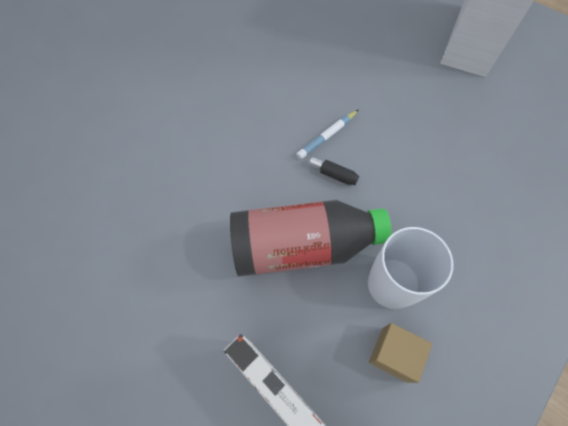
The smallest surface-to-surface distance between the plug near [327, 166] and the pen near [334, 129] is 0.8 cm.
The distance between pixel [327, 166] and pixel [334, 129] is 4.9 cm.
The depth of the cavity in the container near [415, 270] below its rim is 6.8 cm.
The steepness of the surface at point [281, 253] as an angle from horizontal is 46 deg.
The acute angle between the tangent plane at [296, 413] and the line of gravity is 90 deg.
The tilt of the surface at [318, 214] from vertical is 75 deg.
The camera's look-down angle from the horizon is 66 deg.
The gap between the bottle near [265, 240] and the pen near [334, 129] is 6.5 cm.
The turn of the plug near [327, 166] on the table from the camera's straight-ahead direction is 59 deg.
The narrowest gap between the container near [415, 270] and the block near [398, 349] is 1.5 cm.
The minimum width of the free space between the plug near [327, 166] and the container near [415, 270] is 7.6 cm.
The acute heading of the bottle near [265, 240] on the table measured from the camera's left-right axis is 7 deg.
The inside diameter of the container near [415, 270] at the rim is 4.6 cm.
